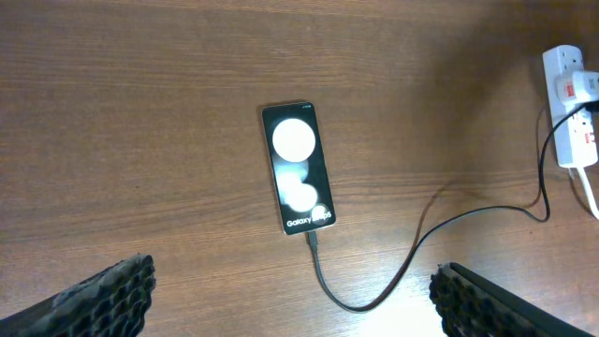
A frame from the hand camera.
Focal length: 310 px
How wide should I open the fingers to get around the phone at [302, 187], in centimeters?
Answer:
about 7 centimeters
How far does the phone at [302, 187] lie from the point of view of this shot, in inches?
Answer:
about 16 inches
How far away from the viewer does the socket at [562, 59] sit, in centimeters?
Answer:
about 50 centimeters
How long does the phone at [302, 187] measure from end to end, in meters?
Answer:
about 0.16 meters
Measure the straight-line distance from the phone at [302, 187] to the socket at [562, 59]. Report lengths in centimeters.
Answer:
about 50 centimeters
